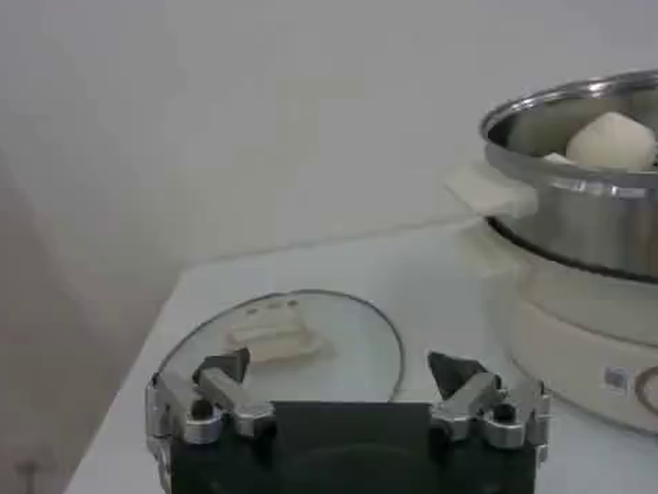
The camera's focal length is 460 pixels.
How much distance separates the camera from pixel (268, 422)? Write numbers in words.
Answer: Twelve centimetres.
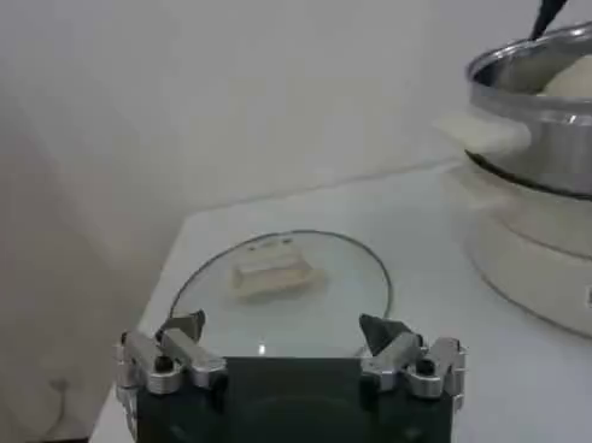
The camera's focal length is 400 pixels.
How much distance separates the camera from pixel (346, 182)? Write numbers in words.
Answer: Seventy-four centimetres.
